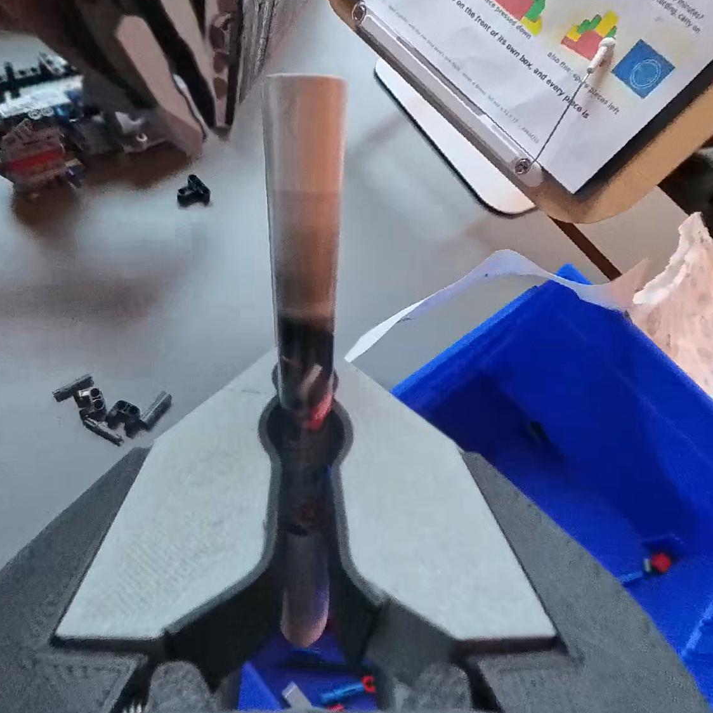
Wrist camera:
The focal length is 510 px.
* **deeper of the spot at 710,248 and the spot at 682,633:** The spot at 710,248
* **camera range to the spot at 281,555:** 10.8 centimeters
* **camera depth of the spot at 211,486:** 8.3 centimeters
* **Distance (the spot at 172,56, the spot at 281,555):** 31.7 centimeters
